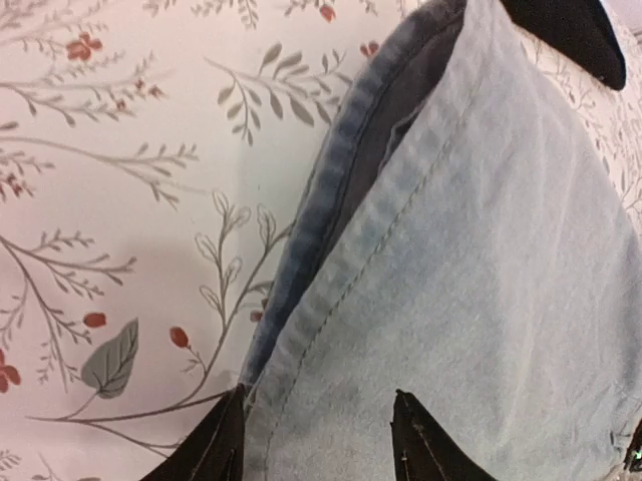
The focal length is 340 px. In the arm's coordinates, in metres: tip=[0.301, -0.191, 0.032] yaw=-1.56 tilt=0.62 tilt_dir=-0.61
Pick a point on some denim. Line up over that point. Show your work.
Denim: at (477, 286)
Spot straight below the gripper: (287, 376)
Gap right in the picture ≈ 0.098 m
Gap up in the picture ≈ 0.029 m
Picture right, in the arm's axes = (cos(yaw), sin(yaw)) = (cos(-1.56), sin(-1.56)) = (0.011, -1.000)
Picture up, in the arm's axes = (-sin(yaw), cos(yaw)) = (1.000, 0.011)
Move = gap right × picture right + gap up × picture up = 0.098 × (0.011, -1.000) + 0.029 × (1.000, 0.011) = (0.030, -0.098) m
Target = tip + move = (0.301, -0.191) + (0.030, -0.098) = (0.331, -0.289) m
Length of the move = √(0.030² + (-0.098)²) = 0.102 m
Lined up to begin with (within 0.02 m)? 0.102 ≥ 0.02, so no
